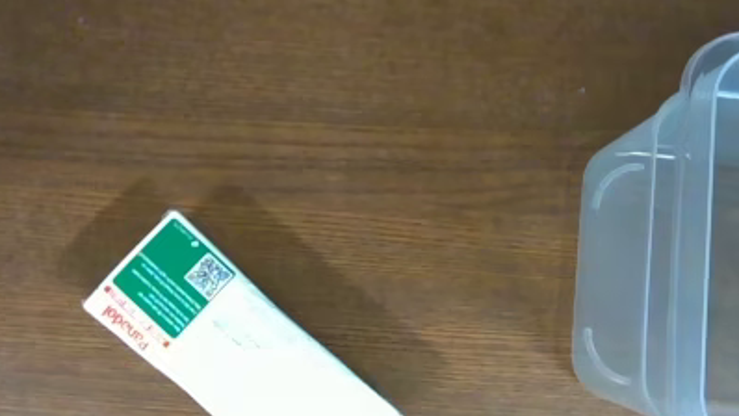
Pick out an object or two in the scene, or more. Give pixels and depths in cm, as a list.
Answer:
- green label [166, 275]: 22.7 cm
- container [641, 324]: 20.9 cm

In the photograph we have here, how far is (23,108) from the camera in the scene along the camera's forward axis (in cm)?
26.3

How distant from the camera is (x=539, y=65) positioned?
28.9 centimetres

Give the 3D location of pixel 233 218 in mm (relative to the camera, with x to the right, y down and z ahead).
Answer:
(-59, 5, 263)

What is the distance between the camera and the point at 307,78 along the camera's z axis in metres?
0.28

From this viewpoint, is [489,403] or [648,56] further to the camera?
[648,56]

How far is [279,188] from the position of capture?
267 mm

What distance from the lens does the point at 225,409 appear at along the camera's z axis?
0.722ft

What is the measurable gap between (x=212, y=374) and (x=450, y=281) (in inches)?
4.30

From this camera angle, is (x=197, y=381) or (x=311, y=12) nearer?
(x=197, y=381)

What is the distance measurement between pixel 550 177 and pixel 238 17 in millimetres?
159

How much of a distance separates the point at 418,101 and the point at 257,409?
0.498 feet

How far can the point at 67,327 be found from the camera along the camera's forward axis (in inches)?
9.78

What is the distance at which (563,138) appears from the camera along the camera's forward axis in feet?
0.93

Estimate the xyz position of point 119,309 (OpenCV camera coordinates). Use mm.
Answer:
(-94, 38, 224)

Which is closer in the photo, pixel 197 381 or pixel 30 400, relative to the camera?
pixel 197 381

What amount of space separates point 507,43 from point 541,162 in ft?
0.19

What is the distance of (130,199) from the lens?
260 millimetres
